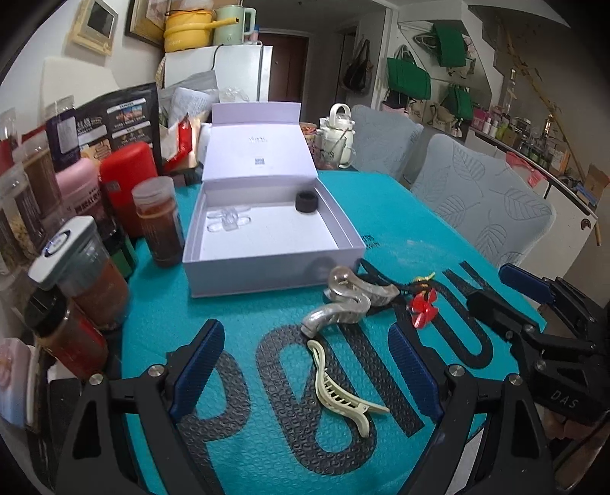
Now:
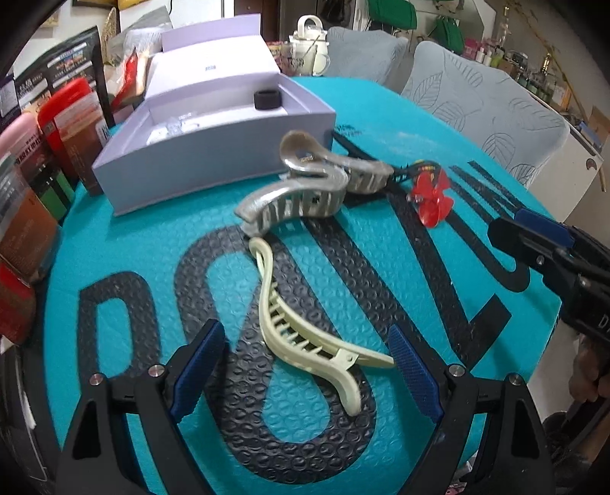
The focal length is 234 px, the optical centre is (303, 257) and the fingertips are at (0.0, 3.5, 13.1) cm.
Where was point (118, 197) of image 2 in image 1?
[198, 285]
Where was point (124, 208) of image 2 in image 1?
[201, 293]
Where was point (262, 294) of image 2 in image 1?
[319, 375]
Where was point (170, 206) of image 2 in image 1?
[242, 300]
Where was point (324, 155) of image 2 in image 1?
[356, 283]
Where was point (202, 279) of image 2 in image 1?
[276, 360]
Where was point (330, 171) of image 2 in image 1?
[360, 297]
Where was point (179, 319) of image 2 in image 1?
[262, 384]
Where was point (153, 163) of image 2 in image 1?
[230, 269]
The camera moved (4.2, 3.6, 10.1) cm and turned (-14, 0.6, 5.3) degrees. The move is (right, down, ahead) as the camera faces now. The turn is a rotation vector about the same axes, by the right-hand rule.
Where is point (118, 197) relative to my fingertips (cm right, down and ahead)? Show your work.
In image 1: (198, 285)
Lens distortion: too large to triangulate
Depth by eye ≈ 15.8 cm
Right of the camera ≈ -16.7 cm
Down from the camera ≈ -5.5 cm
Offset = (right, down, depth) − fingertips = (-16.7, -5.5, 15.8) − (0.0, 3.5, 13.1) = (-16.7, -9.0, 2.7) cm
Between the fingers? no
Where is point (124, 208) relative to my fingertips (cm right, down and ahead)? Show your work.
In image 1: (201, 293)
Lens distortion: too large to triangulate
Depth by eye ≈ 16.9 cm
Right of the camera ≈ -16.8 cm
Down from the camera ≈ -4.6 cm
Offset = (right, down, depth) − fingertips = (-16.8, -4.6, 16.9) − (0.0, 3.5, 13.1) = (-16.8, -8.1, 3.8) cm
Between the fingers? no
